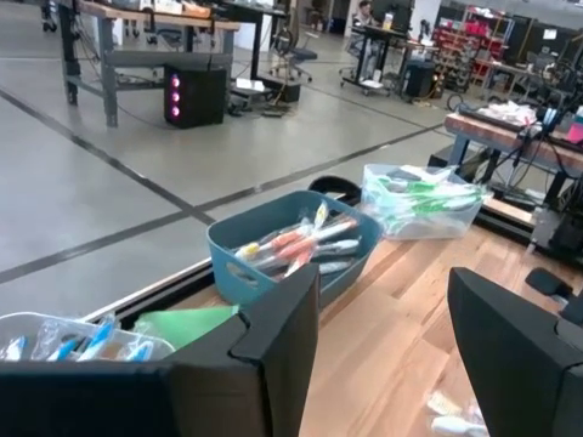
Q: Looking at this photo, what's the depth of the green cloth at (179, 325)?
[1] 64.2 cm
[2] 38.8 cm
A: [2]
Q: Determine the left-right offset of the teal bin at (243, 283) from the fingertips.
[1] right: 12.2 cm
[2] left: 12.2 cm
A: [2]
Q: Measured only along the gripper's pointing direction, how far away from the fingertips is the teal bin?
[1] 11.0 cm
[2] 42.0 cm
[3] 26.8 cm
[4] 17.1 cm
A: [3]
Q: From the wrist cam's point of view, where is the green cloth relative to the gripper's aim, horizontally and vertically?
[1] left: 18.0 cm / up: 17.4 cm
[2] right: 18.0 cm / up: 17.4 cm
[3] right: 18.0 cm / down: 17.4 cm
[4] left: 18.0 cm / down: 17.4 cm
A: [4]
